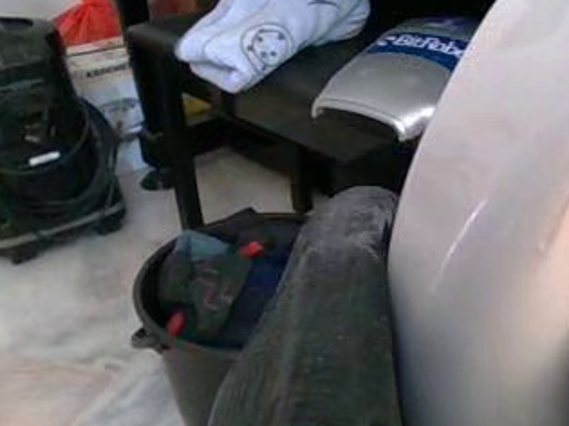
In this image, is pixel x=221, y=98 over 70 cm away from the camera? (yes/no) yes
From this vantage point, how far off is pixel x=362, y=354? ~6.1 cm
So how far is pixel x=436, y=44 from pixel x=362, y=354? ~76.8 cm
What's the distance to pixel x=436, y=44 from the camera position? ~78.5 cm
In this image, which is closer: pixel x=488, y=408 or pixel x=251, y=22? pixel x=488, y=408
